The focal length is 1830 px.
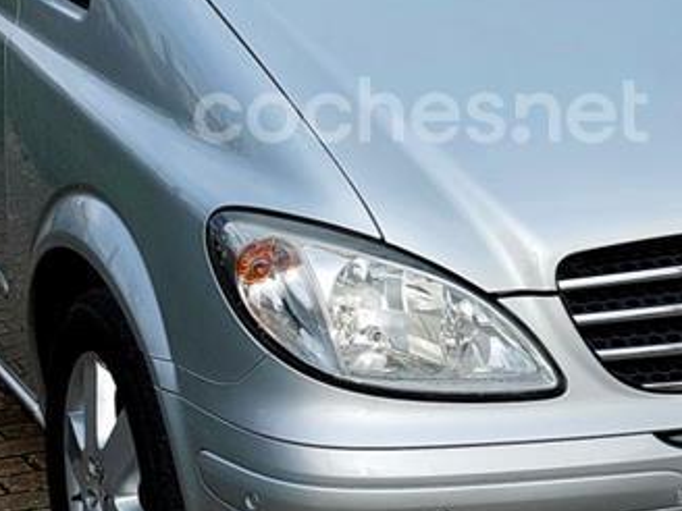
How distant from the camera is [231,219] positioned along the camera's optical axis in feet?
8.69

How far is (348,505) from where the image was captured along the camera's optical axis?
2519 millimetres

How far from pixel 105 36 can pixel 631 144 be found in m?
0.92

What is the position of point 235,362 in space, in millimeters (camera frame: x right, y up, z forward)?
(-147, -150, 2603)

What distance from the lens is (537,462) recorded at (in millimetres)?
2533

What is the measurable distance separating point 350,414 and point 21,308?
3.47ft

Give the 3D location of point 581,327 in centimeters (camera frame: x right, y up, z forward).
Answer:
(34, -10, 259)

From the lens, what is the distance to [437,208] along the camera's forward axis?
2607 millimetres

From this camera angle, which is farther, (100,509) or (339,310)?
(100,509)

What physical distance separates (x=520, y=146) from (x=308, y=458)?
0.56 meters

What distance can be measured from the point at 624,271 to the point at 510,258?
6.8 inches

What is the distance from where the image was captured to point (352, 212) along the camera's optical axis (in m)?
2.60

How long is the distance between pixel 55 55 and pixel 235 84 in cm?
56

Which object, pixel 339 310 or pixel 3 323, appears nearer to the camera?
pixel 339 310

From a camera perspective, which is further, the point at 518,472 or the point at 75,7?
the point at 75,7

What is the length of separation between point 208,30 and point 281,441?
70 centimetres

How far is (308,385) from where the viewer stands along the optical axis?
255 cm

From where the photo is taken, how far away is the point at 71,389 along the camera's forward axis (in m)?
3.18

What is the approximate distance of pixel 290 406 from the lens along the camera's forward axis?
2.55 metres

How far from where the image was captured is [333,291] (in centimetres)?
257

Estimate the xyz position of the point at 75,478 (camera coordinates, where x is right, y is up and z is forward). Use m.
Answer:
(-0.46, -0.38, 3.23)
